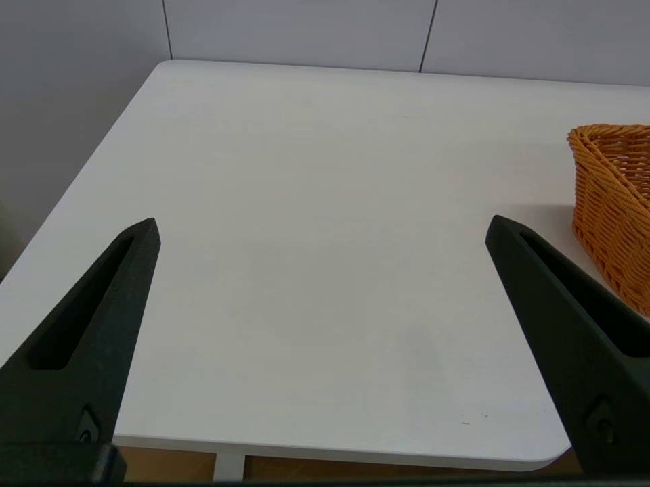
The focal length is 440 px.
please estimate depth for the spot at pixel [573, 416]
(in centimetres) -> 9 centimetres
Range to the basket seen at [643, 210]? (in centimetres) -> 33 centimetres
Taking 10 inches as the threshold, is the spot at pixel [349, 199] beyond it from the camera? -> yes
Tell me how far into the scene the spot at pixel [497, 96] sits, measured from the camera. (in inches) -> 27 inches
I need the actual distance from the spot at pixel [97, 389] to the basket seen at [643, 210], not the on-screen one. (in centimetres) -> 37 centimetres
